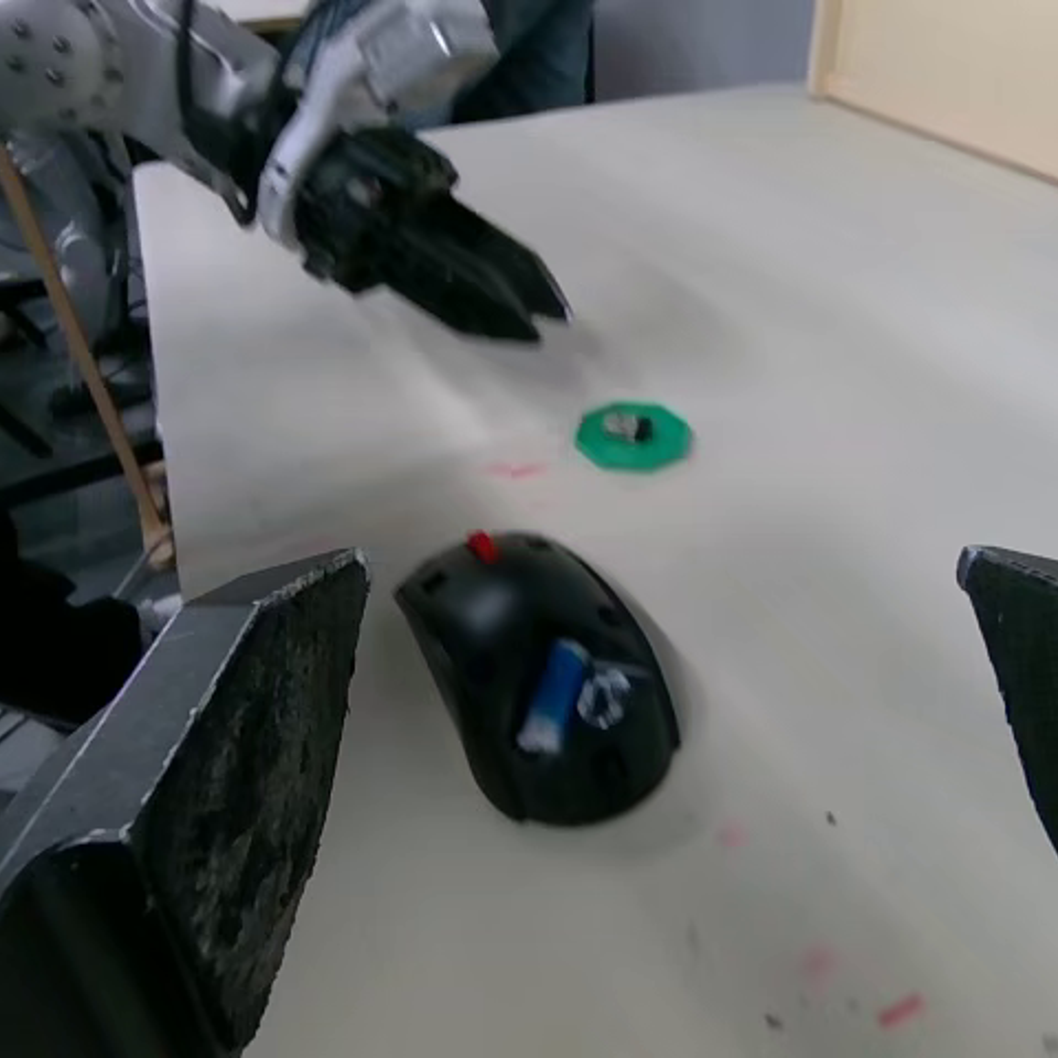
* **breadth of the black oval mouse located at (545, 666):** 6 cm
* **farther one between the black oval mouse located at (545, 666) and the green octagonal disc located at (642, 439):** the green octagonal disc
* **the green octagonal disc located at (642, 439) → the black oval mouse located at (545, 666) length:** 14 cm
